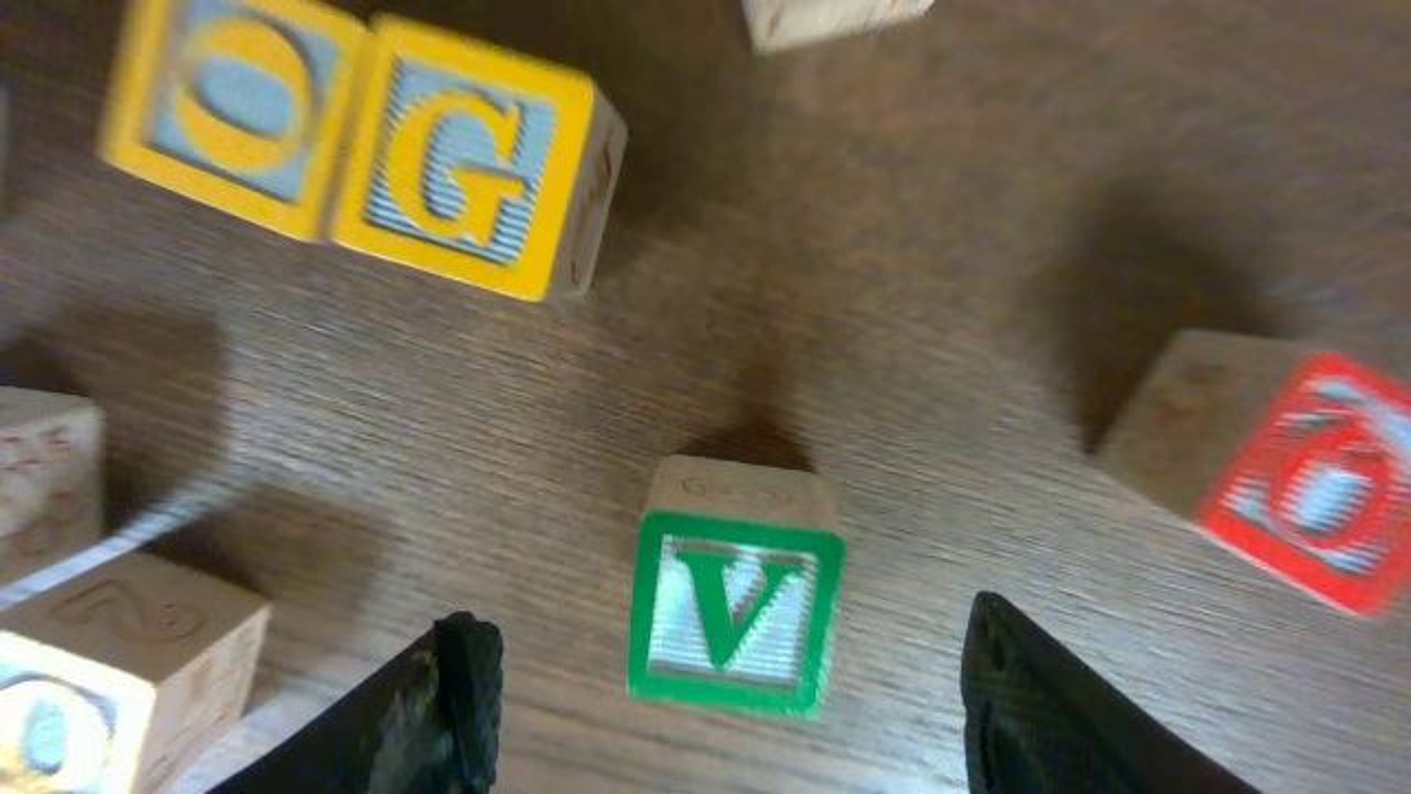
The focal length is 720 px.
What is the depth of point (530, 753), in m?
0.15
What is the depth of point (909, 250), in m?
0.13
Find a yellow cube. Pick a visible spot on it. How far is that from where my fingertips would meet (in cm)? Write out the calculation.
Where the fingertips would meet: pixel (700, 652), depth ~ 9.5 cm
Yellow cube: pixel (488, 146), depth ~ 10.0 cm
Ahead = object depth - fingertip depth = 10.0 - 9.5 = 0.5 cm
Right of the fingertips ~ -3.0 cm
Down from the fingertips ~ -6.9 cm
Total distance = sqrt(ahead**2 + right**2 + down**2) = sqrt(0.5**2 + (-3.0)**2 + (-6.9)**2) = 7.5 cm
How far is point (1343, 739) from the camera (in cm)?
14.4
